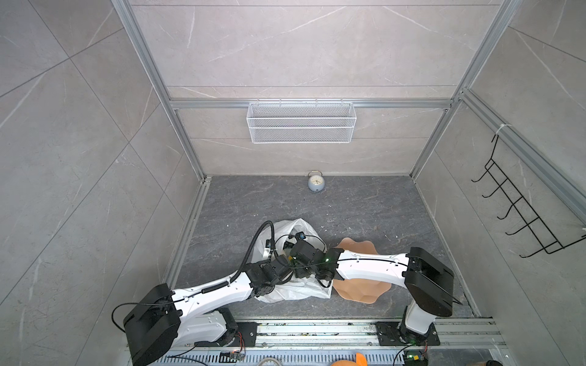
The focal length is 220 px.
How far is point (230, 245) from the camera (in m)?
0.965
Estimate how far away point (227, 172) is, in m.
1.251
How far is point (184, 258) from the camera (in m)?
0.935
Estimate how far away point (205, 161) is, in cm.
119.4
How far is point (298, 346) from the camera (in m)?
0.741
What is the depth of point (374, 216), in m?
1.065
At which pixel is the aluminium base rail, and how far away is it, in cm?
(278, 343), 74.5 cm
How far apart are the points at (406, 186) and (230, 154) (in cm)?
94.9
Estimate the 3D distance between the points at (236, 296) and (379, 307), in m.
0.549
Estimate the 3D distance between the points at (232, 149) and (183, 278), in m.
0.629
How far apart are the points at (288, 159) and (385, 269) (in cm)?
80.3
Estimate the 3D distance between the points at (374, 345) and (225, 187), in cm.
93.9
